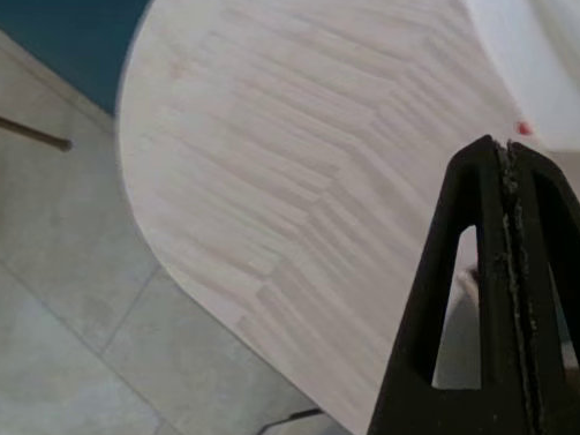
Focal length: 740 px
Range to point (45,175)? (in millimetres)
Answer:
Its depth is about 1706 mm.
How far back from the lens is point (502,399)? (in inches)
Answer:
Somewhere near 3.1 in.
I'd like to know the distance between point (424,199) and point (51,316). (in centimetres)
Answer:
approx 135.4 cm
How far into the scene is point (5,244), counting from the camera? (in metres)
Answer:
It's roughly 1.729 m from the lens.
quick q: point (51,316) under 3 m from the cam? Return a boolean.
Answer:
true
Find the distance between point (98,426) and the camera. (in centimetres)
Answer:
Point (98,426) sits about 149.6 cm away.
